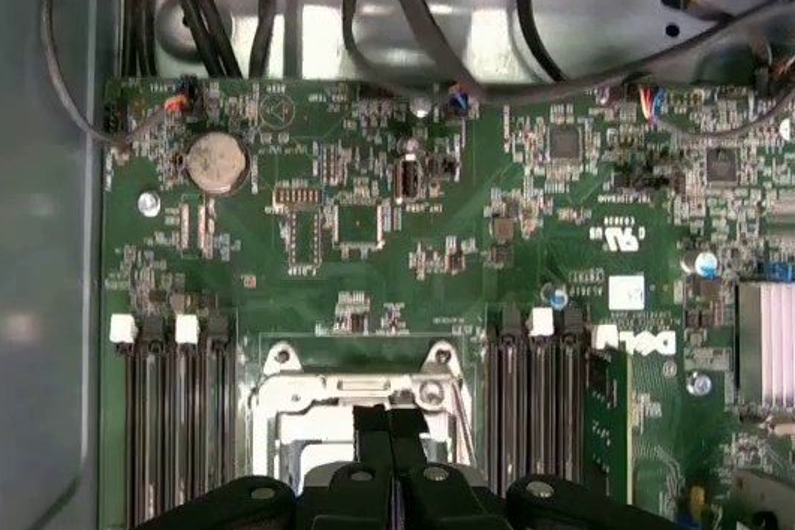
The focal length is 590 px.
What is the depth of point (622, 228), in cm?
21.1
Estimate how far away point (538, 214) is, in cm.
21.0
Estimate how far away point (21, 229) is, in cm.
15.7
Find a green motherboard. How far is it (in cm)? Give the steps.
Pixel: (583, 252)
Edge pixels: (103, 306), (773, 313)
Apparent span = √((773 − 103)² + (313 − 306)²) = 670 px
Physical span ≈ 23.0 cm
Distance from the camera = focal length × physical span / apparent span = 590 × 23.0 / 670 = 20.3 cm
